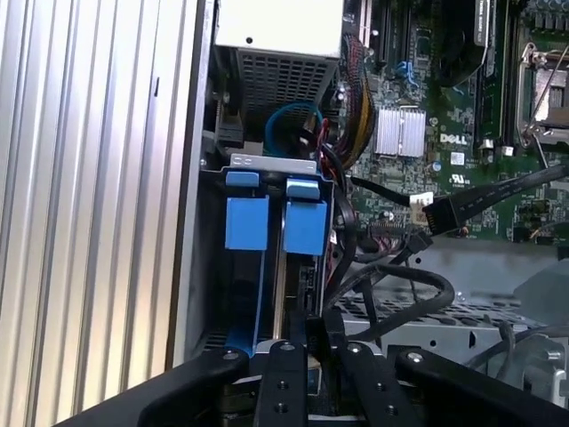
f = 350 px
Question: Say the depth of the spot located at (x=303, y=228).
Answer: 17.8 cm.

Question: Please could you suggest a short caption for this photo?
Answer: Robot gripper over an open computer case

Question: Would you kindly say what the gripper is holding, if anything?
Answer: It doesn't appear to be holding anything

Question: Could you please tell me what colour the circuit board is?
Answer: Green

